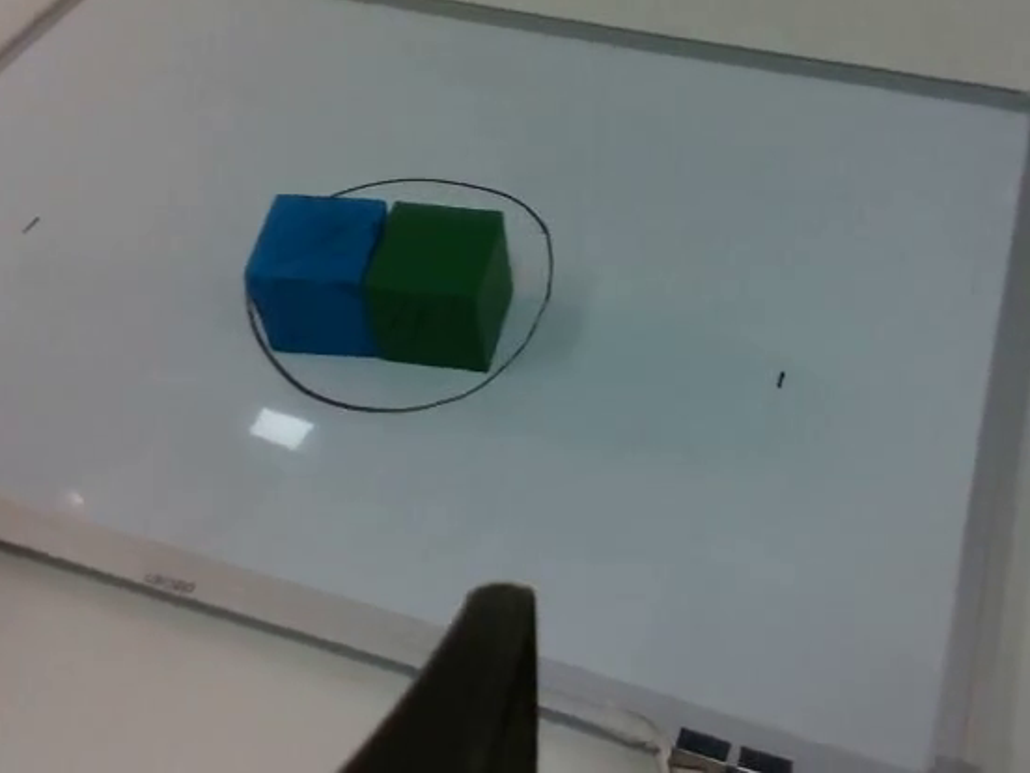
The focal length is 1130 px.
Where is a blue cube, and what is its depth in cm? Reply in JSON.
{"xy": [314, 245], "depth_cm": 47.3}
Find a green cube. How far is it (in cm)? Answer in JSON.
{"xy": [439, 273], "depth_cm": 46.1}
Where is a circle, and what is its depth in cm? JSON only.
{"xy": [293, 379], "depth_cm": 49.5}
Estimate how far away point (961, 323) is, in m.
0.50
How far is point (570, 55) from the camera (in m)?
0.64
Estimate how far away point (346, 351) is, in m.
0.49
